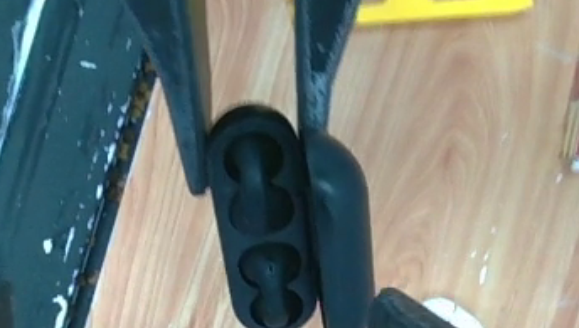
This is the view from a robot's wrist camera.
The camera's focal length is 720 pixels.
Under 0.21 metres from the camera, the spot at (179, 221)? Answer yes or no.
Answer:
no
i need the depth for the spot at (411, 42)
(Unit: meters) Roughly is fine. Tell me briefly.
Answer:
From the lens, the spot at (411, 42) is about 0.42 metres away.
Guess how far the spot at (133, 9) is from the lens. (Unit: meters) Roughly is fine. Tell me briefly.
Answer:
The spot at (133, 9) has a depth from the camera of 0.16 metres.
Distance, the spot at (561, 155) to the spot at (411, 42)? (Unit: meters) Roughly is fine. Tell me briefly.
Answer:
The distance of the spot at (561, 155) from the spot at (411, 42) is about 0.11 metres.
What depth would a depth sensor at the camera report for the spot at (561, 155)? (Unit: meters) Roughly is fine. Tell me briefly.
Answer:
Measured from the camera, the spot at (561, 155) is 0.43 metres away.
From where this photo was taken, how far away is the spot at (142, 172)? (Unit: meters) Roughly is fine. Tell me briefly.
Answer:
Looking through the camera, the spot at (142, 172) is about 0.41 metres away.
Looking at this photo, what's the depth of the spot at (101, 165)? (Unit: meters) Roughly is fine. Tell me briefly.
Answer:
The spot at (101, 165) appears at a camera distance of 0.40 metres.
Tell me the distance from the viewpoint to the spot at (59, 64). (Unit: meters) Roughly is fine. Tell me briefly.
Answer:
In camera coordinates, the spot at (59, 64) has a depth of 0.40 metres.
